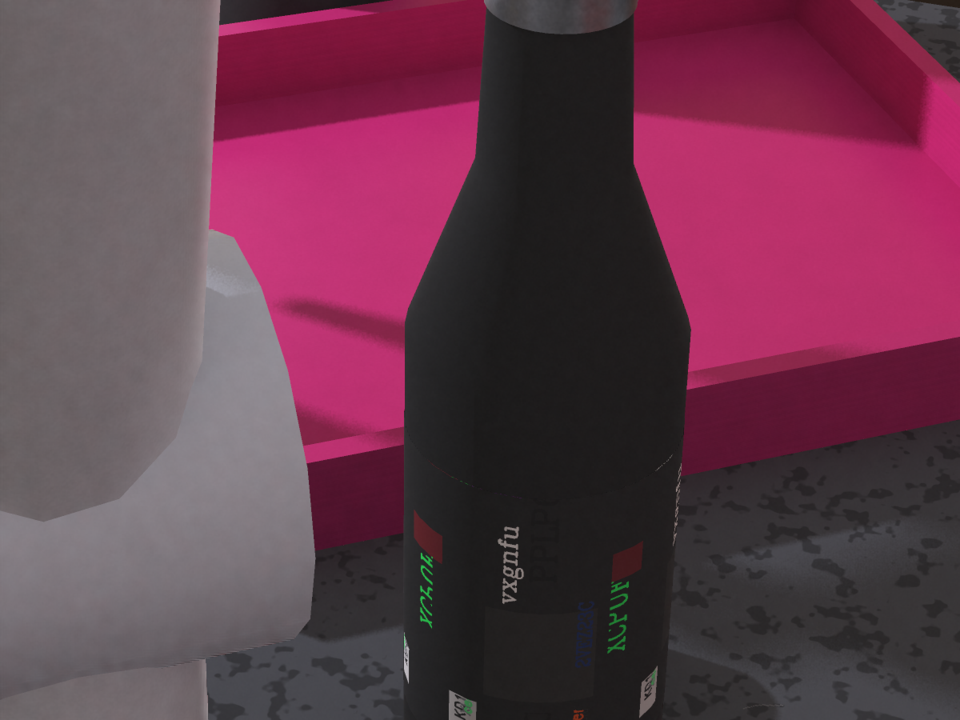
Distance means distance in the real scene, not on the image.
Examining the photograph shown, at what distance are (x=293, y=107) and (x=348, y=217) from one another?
7.4 centimetres

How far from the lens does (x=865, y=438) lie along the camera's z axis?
77.7 centimetres

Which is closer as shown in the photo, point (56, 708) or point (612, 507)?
point (56, 708)

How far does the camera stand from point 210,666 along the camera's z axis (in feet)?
2.265

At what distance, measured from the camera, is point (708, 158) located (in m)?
0.902

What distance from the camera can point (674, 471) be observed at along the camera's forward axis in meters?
0.578

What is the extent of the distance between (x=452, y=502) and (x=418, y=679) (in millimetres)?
57

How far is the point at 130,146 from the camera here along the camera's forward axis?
1.238 feet

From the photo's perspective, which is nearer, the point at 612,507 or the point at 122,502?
the point at 122,502

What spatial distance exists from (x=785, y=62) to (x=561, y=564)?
426 mm

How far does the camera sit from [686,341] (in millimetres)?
565

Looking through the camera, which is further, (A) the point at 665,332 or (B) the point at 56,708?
(A) the point at 665,332

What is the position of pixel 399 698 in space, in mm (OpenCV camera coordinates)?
(-20, 84, 681)

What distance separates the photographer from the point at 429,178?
0.888m

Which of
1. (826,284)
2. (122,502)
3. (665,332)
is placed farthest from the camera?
(826,284)

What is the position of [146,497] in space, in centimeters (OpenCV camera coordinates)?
(-5.3, 2.2, 43.6)

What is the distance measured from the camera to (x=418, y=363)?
561 millimetres

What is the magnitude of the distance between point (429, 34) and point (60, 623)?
524mm

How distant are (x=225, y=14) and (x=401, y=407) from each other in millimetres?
224

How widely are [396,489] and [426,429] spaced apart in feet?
0.534

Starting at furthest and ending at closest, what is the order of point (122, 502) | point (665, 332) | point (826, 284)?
1. point (826, 284)
2. point (665, 332)
3. point (122, 502)

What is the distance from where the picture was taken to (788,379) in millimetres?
755

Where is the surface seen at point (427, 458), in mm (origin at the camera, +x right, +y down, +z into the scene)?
(-11, 20, 570)
